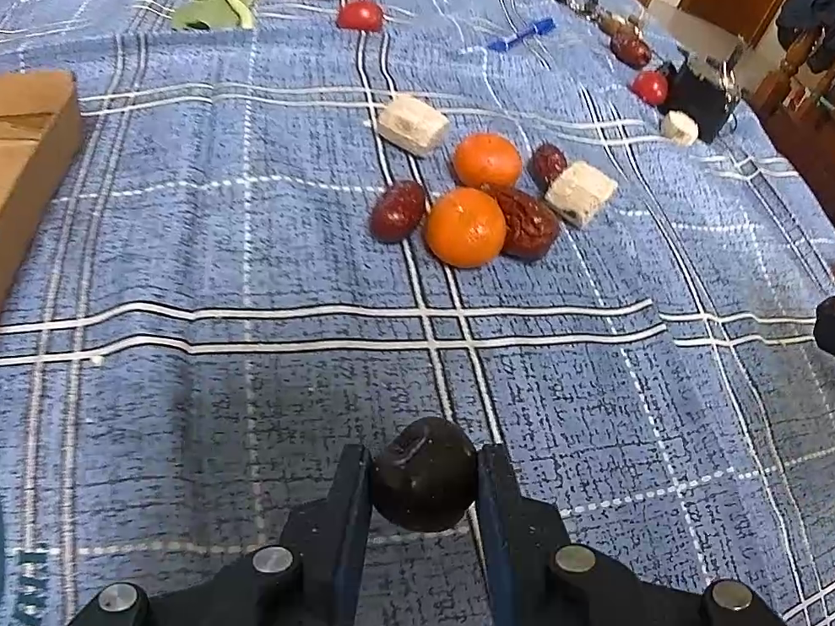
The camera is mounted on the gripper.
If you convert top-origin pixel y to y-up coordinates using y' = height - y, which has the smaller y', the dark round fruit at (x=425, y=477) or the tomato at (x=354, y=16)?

the dark round fruit

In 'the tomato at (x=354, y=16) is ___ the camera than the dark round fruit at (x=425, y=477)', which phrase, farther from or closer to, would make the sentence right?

farther from

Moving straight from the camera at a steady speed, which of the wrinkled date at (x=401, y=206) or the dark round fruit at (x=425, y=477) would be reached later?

the wrinkled date

